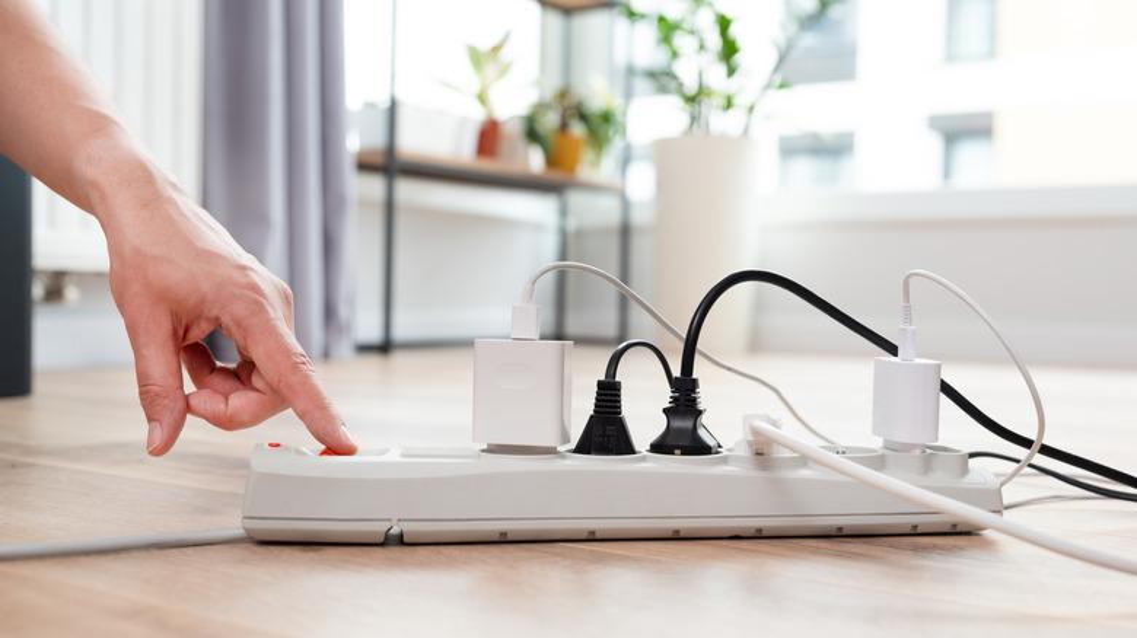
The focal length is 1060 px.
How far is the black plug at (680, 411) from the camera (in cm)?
67.1
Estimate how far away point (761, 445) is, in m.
0.66
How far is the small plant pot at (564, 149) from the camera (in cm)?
331.2
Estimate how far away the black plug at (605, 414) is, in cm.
66.2
